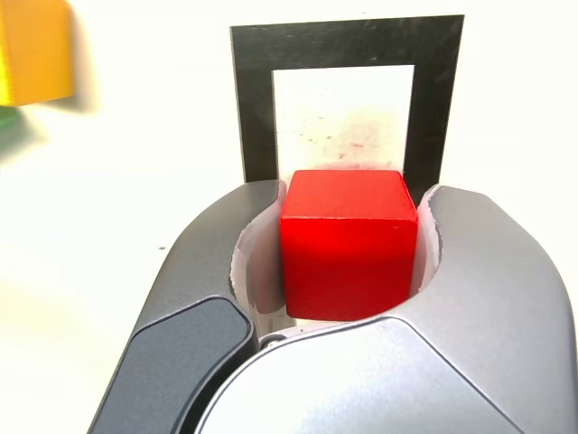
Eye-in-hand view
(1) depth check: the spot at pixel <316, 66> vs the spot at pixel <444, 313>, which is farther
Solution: Looking at the spot at pixel <316, 66> and the spot at pixel <444, 313>, the one further back is the spot at pixel <316, 66>.
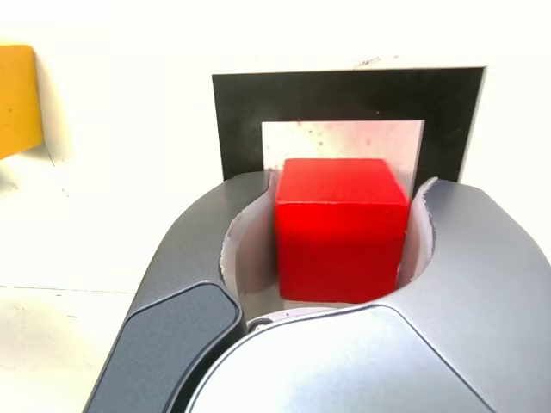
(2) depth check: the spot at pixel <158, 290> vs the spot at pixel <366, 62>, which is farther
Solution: Looking at the spot at pixel <158, 290> and the spot at pixel <366, 62>, the one further back is the spot at pixel <366, 62>.
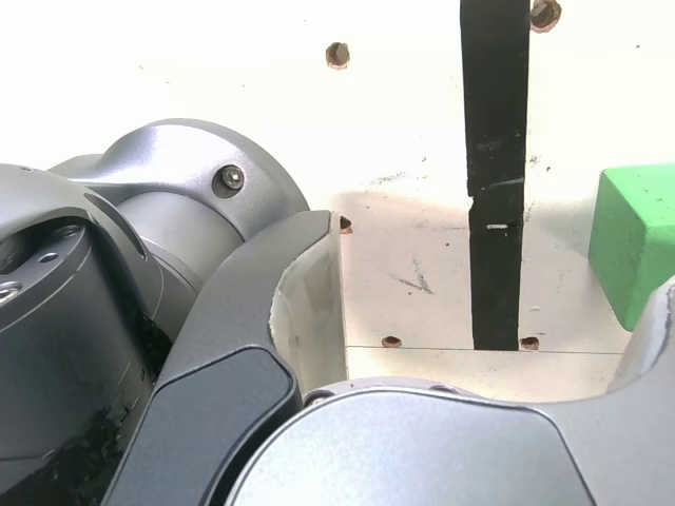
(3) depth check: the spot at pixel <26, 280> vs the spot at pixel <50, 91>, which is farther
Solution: Looking at the spot at pixel <26, 280> and the spot at pixel <50, 91>, the one further back is the spot at pixel <50, 91>.
